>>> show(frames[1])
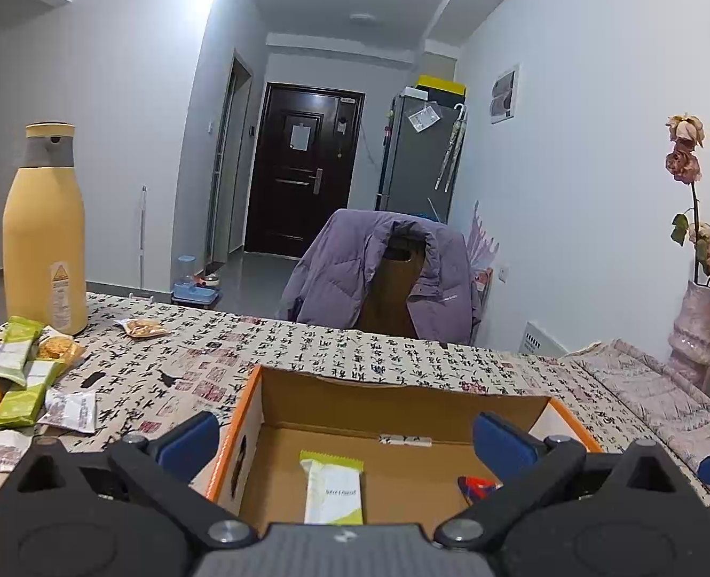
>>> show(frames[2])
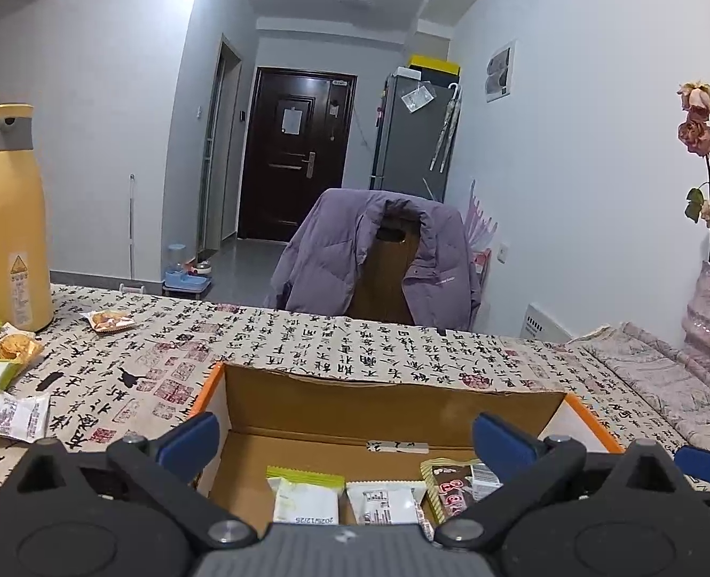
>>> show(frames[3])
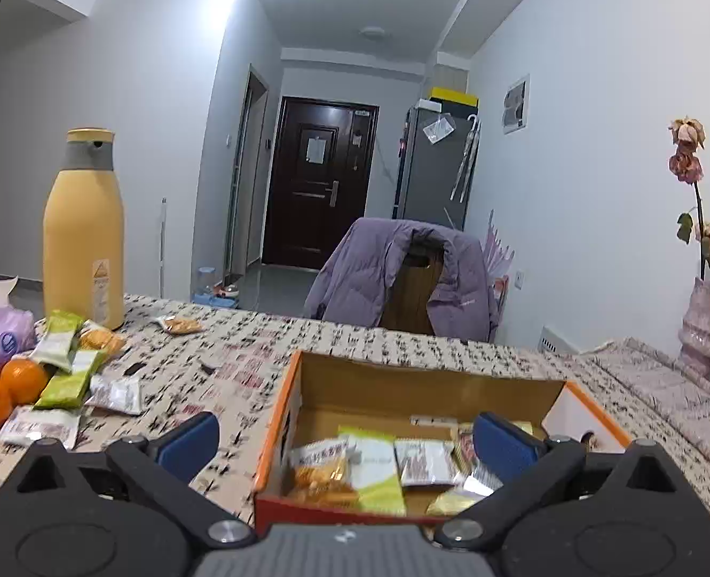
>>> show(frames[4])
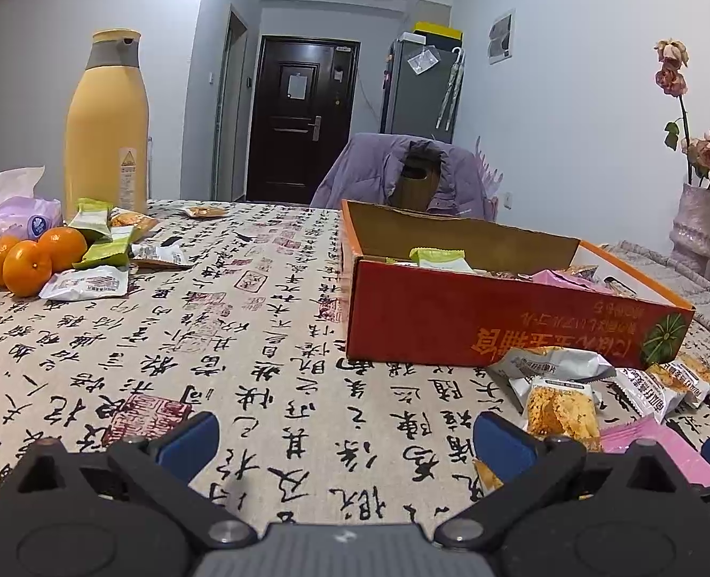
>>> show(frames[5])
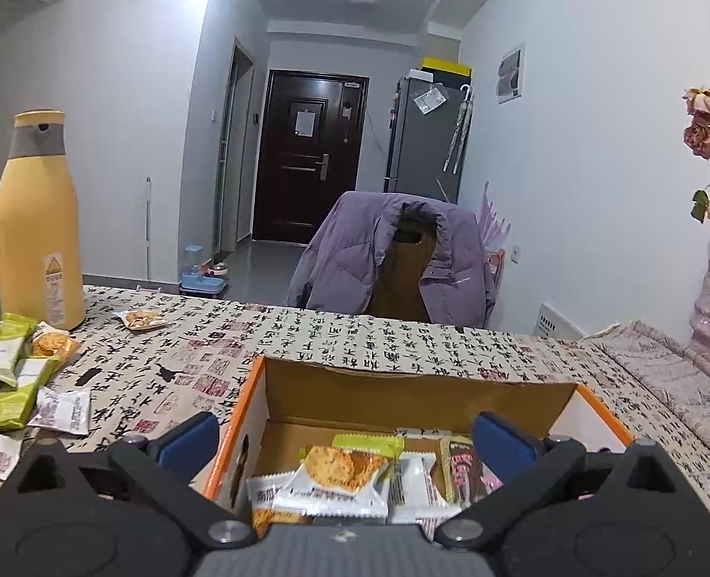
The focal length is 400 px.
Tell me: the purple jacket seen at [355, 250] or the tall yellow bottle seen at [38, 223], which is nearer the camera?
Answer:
tall yellow bottle
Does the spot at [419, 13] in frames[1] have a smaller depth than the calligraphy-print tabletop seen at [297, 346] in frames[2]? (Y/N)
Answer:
N.
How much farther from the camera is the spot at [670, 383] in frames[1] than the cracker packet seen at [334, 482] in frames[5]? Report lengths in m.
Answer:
0.39
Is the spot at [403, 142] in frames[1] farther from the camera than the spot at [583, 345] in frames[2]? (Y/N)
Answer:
Y.
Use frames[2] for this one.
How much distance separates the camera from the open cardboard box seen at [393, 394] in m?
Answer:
0.32
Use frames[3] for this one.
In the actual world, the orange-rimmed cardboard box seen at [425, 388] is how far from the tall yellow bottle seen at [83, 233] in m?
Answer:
0.50
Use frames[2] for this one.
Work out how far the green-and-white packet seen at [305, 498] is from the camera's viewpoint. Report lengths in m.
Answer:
0.24
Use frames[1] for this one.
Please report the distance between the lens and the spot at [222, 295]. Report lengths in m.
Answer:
3.04
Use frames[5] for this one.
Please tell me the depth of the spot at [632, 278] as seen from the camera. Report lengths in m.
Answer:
0.99
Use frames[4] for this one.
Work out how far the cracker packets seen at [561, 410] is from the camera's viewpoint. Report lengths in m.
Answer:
0.19
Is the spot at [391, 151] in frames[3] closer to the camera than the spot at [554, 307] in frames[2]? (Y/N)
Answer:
N.
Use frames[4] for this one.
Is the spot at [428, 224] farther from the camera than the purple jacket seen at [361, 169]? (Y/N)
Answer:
N.
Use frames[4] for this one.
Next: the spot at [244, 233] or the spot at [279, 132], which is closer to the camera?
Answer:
spot at [244, 233]
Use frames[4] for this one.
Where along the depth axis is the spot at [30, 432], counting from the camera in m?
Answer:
0.14
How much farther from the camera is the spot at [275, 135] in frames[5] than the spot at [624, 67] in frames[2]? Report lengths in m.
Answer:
3.43
